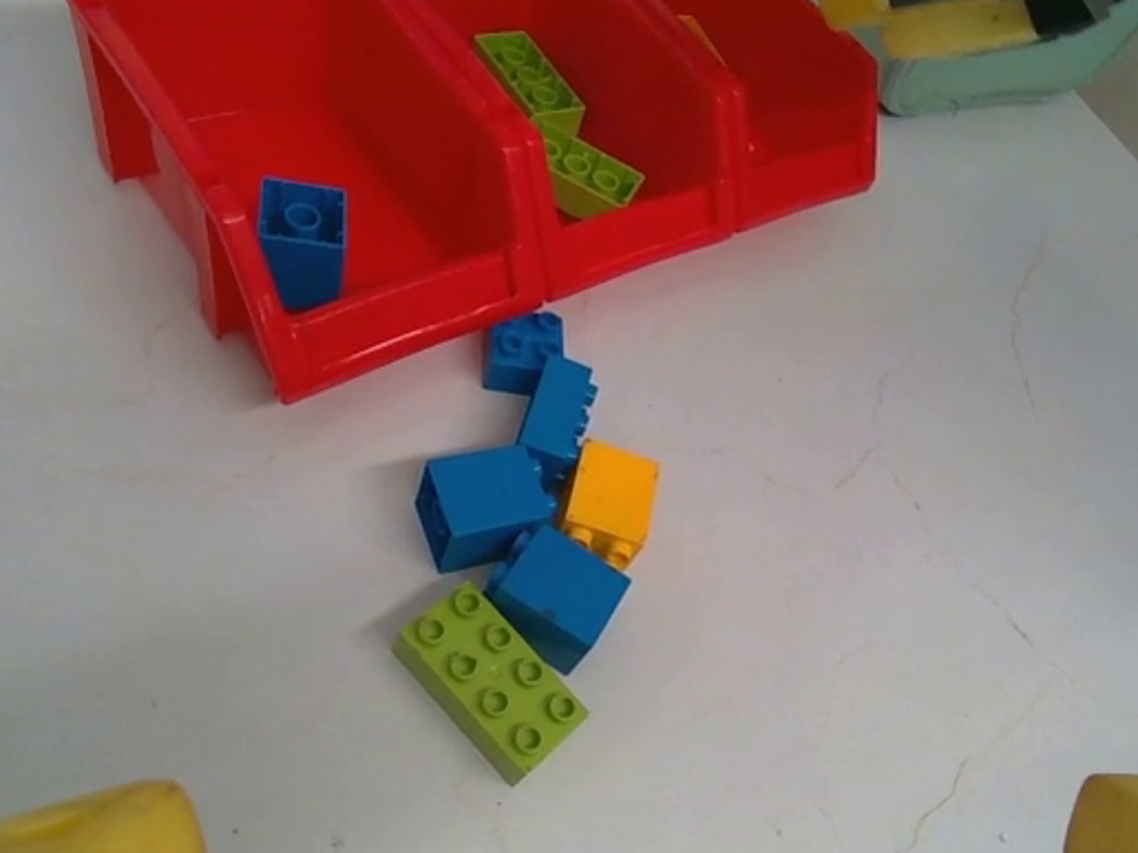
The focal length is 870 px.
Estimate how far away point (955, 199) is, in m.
0.574
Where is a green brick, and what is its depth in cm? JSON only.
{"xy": [511, 54], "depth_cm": 45.5}
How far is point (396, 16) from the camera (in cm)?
35.2
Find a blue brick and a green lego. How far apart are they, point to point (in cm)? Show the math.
Blue brick: pixel (560, 595), depth ≈ 30.0 cm
Green lego: pixel (462, 650), depth ≈ 29.1 cm
Difference in the image plane ≈ 3.7 cm
Depth difference = 30.0 − 29.1 = 0.9 cm
Straight-line distance = √(difference in the image plane² + depth difference²) = √(3.7² + 0.9²) = 3.8 cm
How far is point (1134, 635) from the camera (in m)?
0.428
